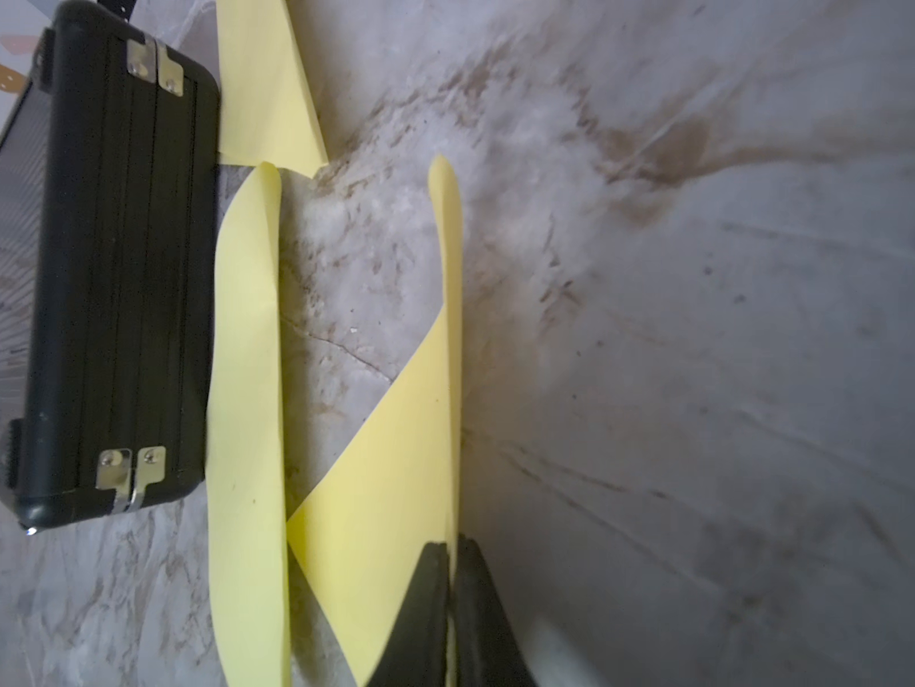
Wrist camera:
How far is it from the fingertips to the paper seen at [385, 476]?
roughly 3.5 cm
